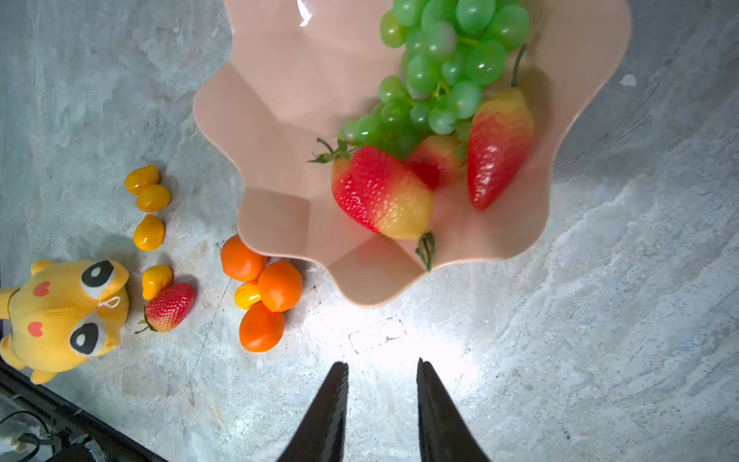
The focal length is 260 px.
**Question:** Consider two statements: the red strawberry at (432,161) is to the right of the yellow plush toy at (75,337), and the red strawberry at (432,161) is to the left of the yellow plush toy at (75,337). Which statement fails, the second claim or the first claim?
**Answer:** the second claim

**Question:** Cropping in from just one edge, from which edge, bottom or top, would the yellow plush toy at (75,337) survive longer than the red strawberry at (432,161)?
**Answer:** top

**Question:** Which has fewer pixel columns between it and the image's left edge: the yellow plush toy at (75,337) or the red strawberry at (432,161)?
**Answer:** the yellow plush toy

**Question:** If this photo were flipped upside down, would the yellow plush toy at (75,337) appear below the red strawberry at (432,161)?
**Answer:** no

